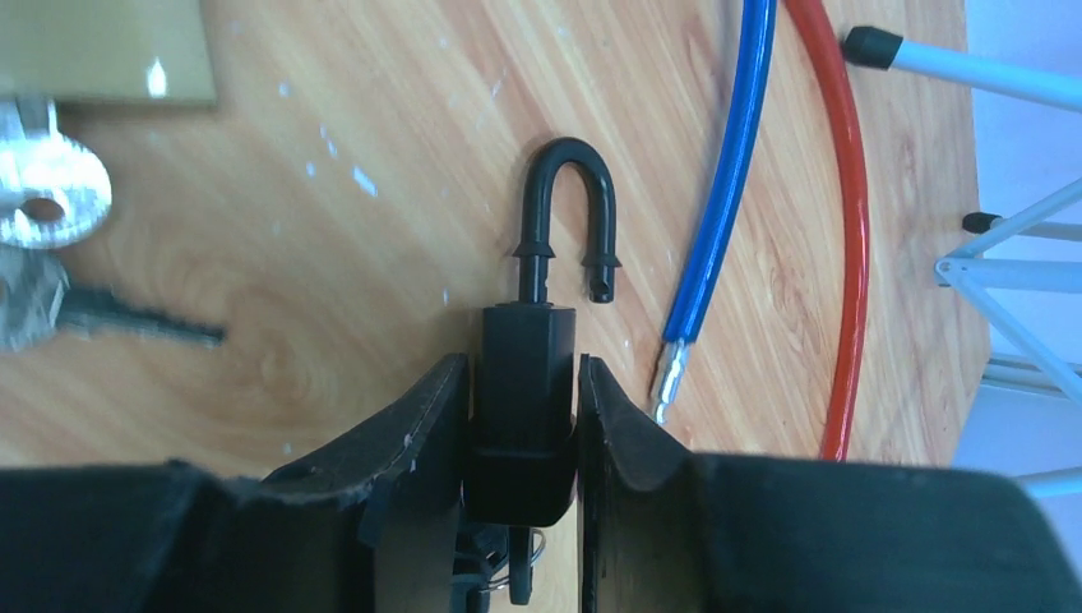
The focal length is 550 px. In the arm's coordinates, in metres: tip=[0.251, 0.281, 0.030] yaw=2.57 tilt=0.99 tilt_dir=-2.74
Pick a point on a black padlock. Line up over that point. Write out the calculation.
Black padlock: pixel (519, 459)
Spot straight below the gripper: (513, 369)
Gap right in the image ≈ -0.012 m
Gap up in the image ≈ -0.016 m
Image right, in the arm's axes = (cos(yaw), sin(yaw)) = (cos(2.57), sin(2.57)) = (-0.841, 0.541)
Image up, in the arm's axes = (-sin(yaw), cos(yaw)) = (-0.541, -0.841)
Move = gap right · image right + gap up · image up = -0.012 · (-0.841, 0.541) + (-0.016) · (-0.541, -0.841) = (0.019, 0.007) m
Goal = tip + move = (0.251, 0.281) + (0.019, 0.007) = (0.270, 0.288) m
Distance to move = √(0.019² + 0.007²) = 0.02025 m
Lined up to begin with (within 0.02 m)? 0.02025 ≥ 0.02, so no
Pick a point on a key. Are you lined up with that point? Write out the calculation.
Key: pixel (46, 305)
Spot straight below the gripper: (513, 369)
Gap right in the image ≈ -0.094 m
Gap up in the image ≈ 0.024 m
Image right, in the arm's axes = (cos(yaw), sin(yaw)) = (cos(2.57), sin(2.57)) = (-0.841, 0.541)
Image up, in the arm's axes = (-sin(yaw), cos(yaw)) = (-0.541, -0.841)
Move = gap right · image right + gap up · image up = -0.094 · (-0.841, 0.541) + 0.024 · (-0.541, -0.841) = (0.066, -0.071) m
Goal = tip + move = (0.251, 0.281) + (0.066, -0.071) = (0.317, 0.210) m
Distance to move = √(0.066² + (-0.071)²) = 0.097 m
Lined up (within 0.02 m)? 0.097 ≥ 0.02, so no
